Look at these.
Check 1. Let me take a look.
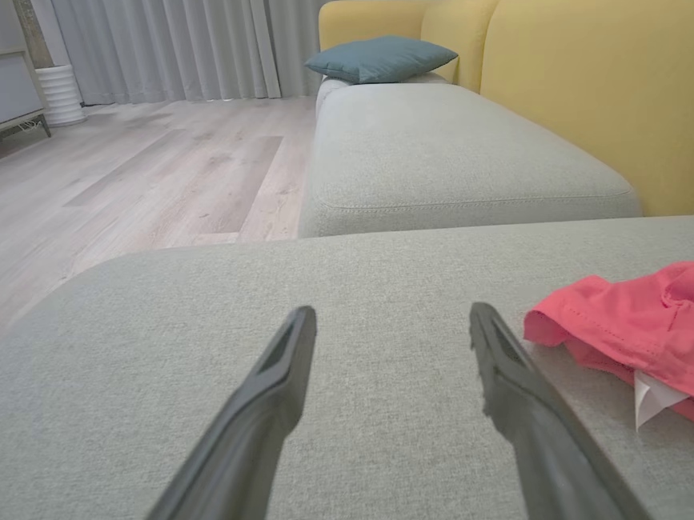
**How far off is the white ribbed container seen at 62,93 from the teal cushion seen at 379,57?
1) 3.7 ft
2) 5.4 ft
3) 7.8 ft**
3

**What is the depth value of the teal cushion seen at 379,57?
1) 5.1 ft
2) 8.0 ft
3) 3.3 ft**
1

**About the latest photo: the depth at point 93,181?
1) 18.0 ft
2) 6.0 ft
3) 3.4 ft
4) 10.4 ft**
2

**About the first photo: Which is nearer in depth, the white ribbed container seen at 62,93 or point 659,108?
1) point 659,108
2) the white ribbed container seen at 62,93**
1

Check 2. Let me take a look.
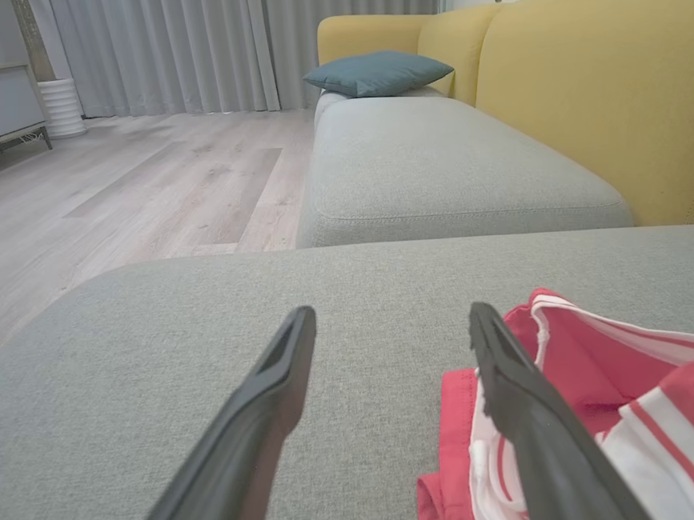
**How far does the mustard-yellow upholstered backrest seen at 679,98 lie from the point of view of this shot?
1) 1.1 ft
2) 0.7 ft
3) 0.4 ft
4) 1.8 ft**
4

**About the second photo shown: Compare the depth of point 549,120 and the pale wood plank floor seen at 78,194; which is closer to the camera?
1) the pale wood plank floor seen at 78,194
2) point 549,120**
2

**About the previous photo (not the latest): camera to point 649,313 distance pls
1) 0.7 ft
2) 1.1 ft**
1

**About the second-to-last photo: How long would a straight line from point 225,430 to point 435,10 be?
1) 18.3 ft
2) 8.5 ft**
2

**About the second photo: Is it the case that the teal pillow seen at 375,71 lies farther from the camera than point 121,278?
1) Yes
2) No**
1

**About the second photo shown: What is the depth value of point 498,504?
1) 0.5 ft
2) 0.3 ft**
1

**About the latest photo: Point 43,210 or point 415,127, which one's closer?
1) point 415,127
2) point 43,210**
1

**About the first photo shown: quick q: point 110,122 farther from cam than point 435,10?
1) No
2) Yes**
2

